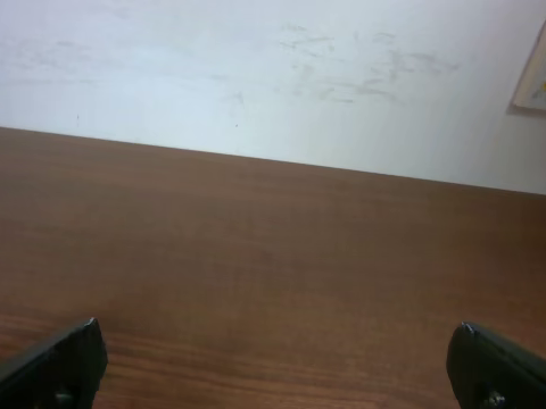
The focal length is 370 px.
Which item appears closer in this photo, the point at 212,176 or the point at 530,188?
the point at 212,176

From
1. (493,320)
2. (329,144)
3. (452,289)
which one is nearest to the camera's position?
(493,320)

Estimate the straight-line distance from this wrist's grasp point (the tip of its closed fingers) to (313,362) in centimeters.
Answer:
21.7

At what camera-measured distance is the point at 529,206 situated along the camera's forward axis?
58.1cm

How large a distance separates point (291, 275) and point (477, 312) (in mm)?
185

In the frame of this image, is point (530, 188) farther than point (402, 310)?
Yes

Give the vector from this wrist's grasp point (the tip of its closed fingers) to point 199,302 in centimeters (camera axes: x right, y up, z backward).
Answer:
(-6.6, -5.4, -23.7)

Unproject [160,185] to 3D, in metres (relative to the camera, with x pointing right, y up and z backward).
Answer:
(-0.154, 0.026, -0.511)

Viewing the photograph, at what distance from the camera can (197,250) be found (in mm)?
397

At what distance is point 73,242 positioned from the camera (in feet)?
1.264

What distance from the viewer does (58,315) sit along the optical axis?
0.998ft

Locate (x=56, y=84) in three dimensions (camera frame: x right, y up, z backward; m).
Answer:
(-0.345, 0.192, -0.587)

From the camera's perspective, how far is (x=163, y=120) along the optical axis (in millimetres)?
605

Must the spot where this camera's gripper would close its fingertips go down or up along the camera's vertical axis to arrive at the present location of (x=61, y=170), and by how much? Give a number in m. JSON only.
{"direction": "up", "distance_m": 0.081}

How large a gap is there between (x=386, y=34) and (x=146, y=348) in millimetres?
498

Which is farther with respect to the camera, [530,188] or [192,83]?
[530,188]

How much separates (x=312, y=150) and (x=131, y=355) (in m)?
0.429

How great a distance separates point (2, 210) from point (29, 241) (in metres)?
0.078

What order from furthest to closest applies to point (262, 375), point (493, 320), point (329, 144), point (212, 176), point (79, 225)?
point (329, 144)
point (212, 176)
point (79, 225)
point (493, 320)
point (262, 375)

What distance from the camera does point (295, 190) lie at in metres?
0.540

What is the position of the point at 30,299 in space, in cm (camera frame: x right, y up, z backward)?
(-20.8, -8.1, -31.5)

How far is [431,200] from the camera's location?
562 mm

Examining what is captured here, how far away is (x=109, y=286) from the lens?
0.338 m

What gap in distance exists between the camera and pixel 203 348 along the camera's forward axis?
29.0 centimetres

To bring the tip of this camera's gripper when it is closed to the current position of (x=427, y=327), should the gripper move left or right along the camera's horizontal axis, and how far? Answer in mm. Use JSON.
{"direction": "right", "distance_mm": 140}

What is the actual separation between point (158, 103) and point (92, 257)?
12.17 inches

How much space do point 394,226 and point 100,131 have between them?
494mm
